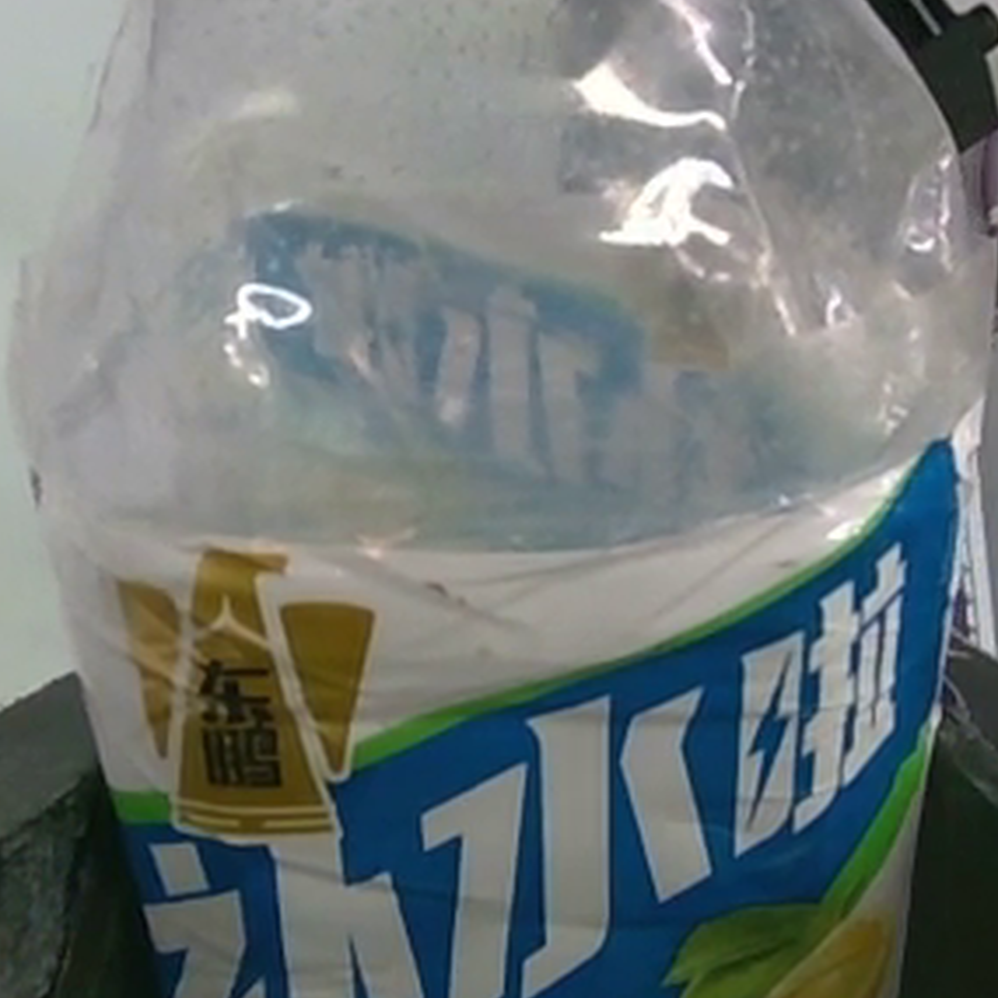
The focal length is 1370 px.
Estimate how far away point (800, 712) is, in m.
0.083
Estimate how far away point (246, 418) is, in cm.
7.9
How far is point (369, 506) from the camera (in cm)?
7.7
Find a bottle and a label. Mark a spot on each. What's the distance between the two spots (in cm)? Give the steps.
Bottle: at (495, 365), depth ≈ 7.8 cm
Label: at (516, 845), depth ≈ 8.0 cm
Difference across the image ≈ 2.8 cm
Depth difference = 8.0 − 7.8 = 0.2 cm
Distance = √(difference across the image² + depth difference²) = √(2.8² + 0.2²) = 2.8 cm
